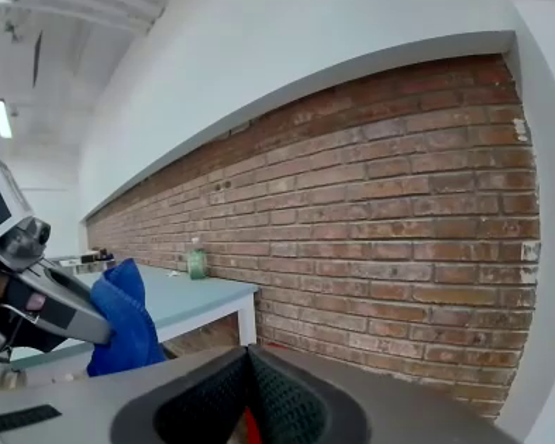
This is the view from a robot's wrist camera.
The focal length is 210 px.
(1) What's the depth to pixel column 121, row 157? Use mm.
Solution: 1468 mm.
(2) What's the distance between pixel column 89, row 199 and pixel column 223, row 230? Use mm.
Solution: 2836 mm.
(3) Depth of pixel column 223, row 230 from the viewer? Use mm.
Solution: 978 mm.
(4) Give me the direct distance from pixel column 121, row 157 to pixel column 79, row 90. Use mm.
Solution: 1991 mm.
